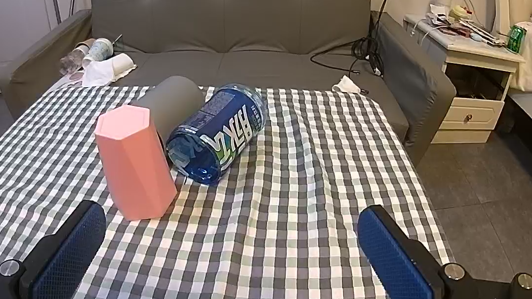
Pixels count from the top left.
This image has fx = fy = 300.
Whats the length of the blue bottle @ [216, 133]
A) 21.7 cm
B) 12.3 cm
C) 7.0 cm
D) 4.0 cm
B
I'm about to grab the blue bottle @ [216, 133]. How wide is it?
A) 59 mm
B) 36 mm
A
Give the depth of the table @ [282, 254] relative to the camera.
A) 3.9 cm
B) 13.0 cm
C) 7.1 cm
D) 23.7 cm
D
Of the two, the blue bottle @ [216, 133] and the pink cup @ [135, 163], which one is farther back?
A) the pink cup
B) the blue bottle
B
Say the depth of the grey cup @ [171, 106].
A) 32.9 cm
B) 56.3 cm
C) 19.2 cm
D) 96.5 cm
A
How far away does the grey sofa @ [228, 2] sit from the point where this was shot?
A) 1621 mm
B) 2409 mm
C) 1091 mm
C
